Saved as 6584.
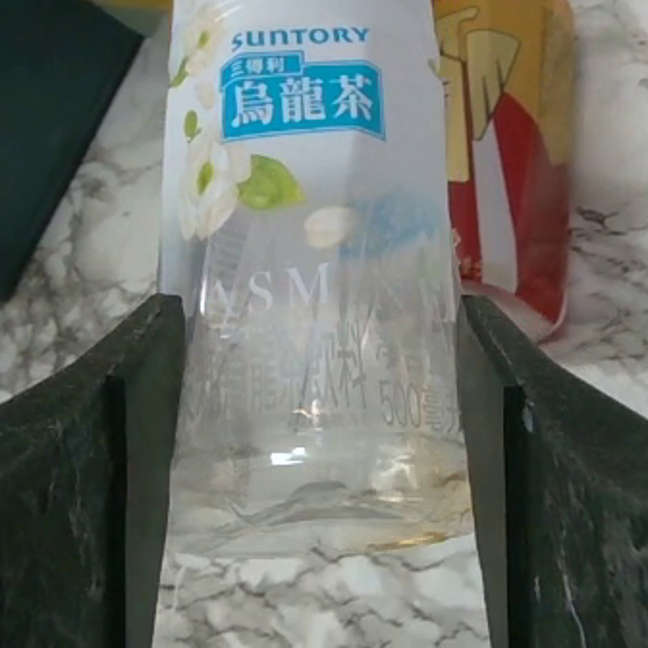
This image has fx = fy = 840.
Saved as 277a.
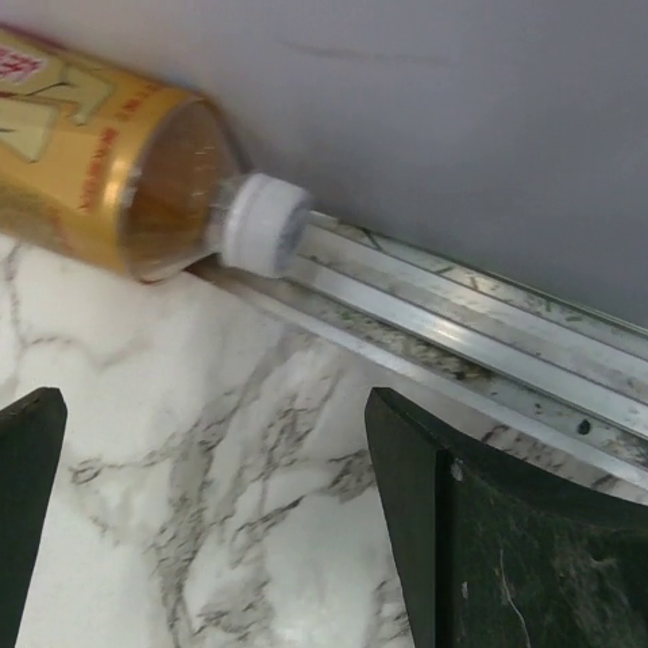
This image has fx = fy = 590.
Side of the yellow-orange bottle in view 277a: left.
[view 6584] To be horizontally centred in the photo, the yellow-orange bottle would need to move left.
